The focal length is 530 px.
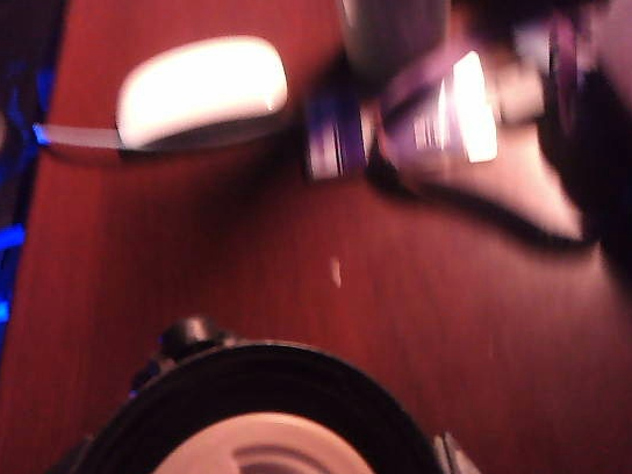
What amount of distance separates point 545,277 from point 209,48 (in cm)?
27.3

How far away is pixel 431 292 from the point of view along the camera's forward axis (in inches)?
10.05

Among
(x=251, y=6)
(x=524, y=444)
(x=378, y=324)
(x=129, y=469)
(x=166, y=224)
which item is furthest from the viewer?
(x=251, y=6)

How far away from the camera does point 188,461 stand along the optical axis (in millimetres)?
81

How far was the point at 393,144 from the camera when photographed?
0.298 m

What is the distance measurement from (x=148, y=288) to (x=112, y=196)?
0.241 ft

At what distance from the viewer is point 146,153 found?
13.35 inches

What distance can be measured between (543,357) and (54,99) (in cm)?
36.2

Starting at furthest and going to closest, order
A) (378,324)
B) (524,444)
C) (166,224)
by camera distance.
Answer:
(166,224) > (378,324) > (524,444)

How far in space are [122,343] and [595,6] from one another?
1.081ft

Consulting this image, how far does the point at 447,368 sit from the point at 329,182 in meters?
0.122

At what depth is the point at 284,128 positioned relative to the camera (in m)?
0.328

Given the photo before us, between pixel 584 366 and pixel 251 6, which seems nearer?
pixel 584 366

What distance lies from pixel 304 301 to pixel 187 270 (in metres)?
0.071

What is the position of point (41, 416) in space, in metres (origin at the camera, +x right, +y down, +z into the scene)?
(-0.138, 0.090, 0.266)

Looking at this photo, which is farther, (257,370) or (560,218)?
(560,218)

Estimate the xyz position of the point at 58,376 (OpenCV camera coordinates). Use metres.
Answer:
(-0.133, 0.072, 0.275)

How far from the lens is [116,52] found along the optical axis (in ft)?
1.306

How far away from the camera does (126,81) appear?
1.244 feet

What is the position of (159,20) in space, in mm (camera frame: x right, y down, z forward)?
(-119, -166, 407)

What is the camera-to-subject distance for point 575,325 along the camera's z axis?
233 mm

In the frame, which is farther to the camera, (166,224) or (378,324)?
(166,224)

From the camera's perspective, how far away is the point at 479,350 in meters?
0.237
